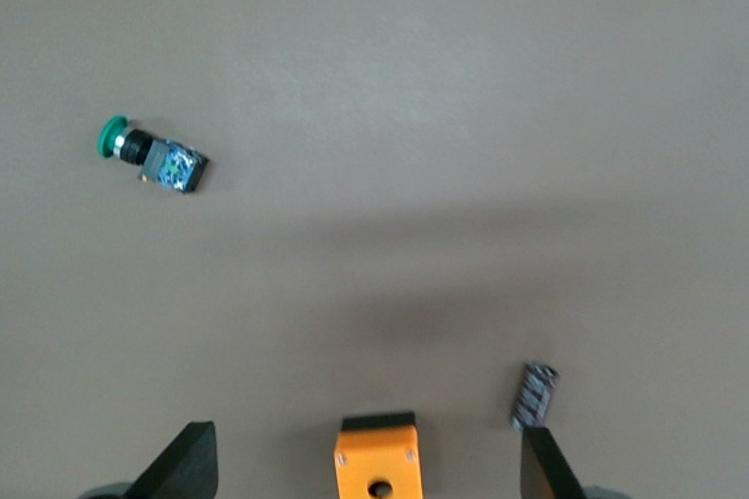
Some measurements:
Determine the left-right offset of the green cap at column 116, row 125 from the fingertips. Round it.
left: 22 cm
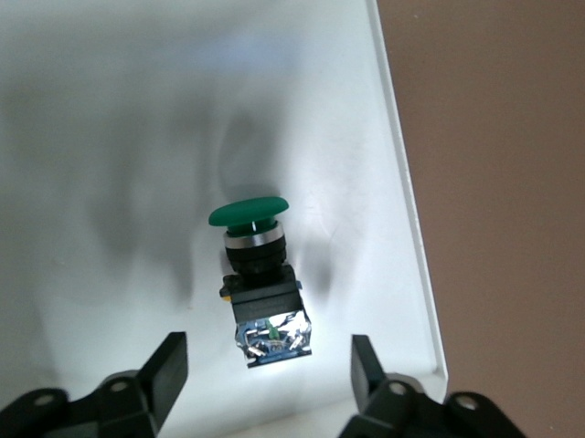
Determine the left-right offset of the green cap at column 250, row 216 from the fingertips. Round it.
left: 1 cm
